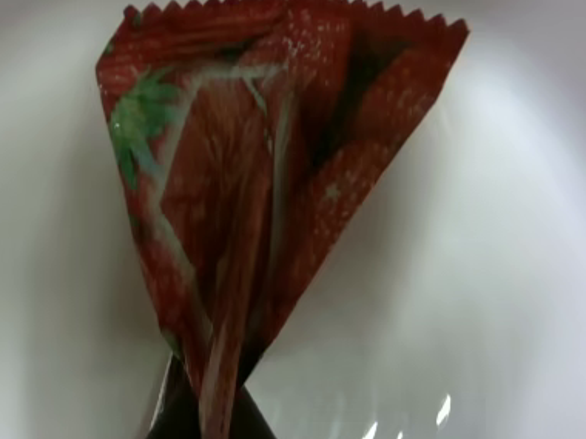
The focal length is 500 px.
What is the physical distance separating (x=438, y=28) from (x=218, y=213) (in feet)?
0.15

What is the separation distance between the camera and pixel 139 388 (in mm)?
102

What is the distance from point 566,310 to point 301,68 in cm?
6.4

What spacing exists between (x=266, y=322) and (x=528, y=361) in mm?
50

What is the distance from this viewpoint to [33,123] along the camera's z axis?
3.51 inches

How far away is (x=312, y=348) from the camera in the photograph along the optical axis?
10.4 centimetres

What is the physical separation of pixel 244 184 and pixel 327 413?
0.177 feet

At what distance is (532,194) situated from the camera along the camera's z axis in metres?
0.10

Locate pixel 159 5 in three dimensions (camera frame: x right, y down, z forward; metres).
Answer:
(-0.023, -0.037, 0.084)

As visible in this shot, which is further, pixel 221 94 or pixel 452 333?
pixel 452 333

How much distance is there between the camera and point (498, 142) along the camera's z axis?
94 mm

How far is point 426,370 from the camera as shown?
104 mm

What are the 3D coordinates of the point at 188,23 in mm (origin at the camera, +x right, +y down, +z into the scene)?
(-17, -32, 81)

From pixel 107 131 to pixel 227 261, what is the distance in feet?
0.11

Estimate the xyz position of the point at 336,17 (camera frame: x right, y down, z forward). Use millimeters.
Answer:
(7, -32, 81)

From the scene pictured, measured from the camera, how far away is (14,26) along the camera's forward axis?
0.264ft

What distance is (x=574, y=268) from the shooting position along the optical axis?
0.10 m

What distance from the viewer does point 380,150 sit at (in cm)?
8.8

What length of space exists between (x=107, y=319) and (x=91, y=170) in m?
0.03
